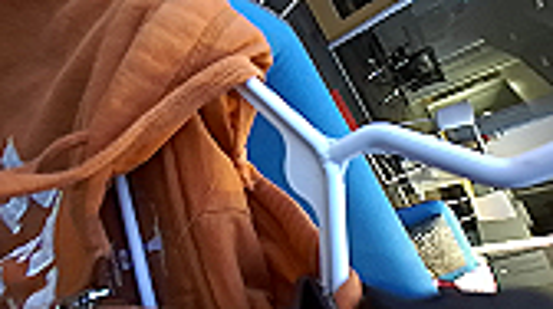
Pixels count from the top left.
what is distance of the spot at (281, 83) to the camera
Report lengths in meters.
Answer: 0.65 metres
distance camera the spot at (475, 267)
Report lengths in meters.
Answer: 1.45 metres
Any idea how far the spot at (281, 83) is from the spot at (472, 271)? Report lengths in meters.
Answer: 1.44 metres
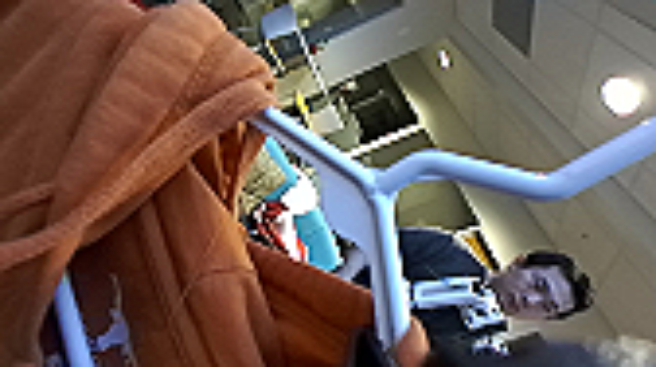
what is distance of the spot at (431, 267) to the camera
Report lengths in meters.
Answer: 1.01 metres
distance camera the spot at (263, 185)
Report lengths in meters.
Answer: 1.56 metres
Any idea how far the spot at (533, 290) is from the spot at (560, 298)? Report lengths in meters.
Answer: 0.07 metres
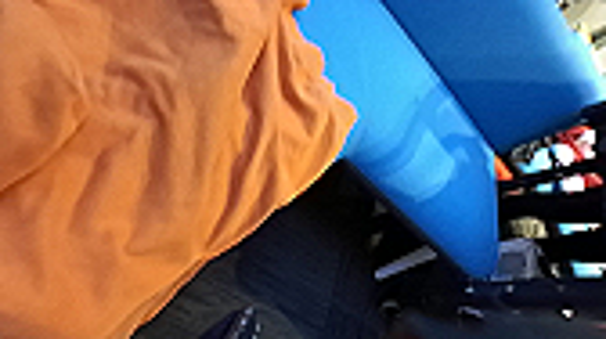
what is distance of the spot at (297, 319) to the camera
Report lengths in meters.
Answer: 0.94 metres
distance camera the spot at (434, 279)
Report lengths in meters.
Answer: 1.01 metres
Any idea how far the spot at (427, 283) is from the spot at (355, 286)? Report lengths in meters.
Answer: 0.24 metres
